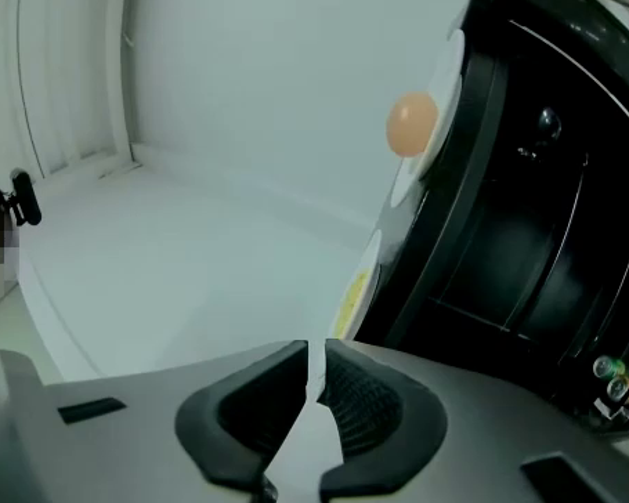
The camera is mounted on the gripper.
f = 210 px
**Question:** Estimate depth: pixel (x=278, y=212).
**Answer:** 1.008 m

**Question:** Need to know the nearer one: pixel (x=311, y=62) or pixel (x=129, y=173).
**Answer:** pixel (x=311, y=62)

**Question:** what is distance of pixel (x=414, y=290) to the camera
**Answer:** 0.139 m

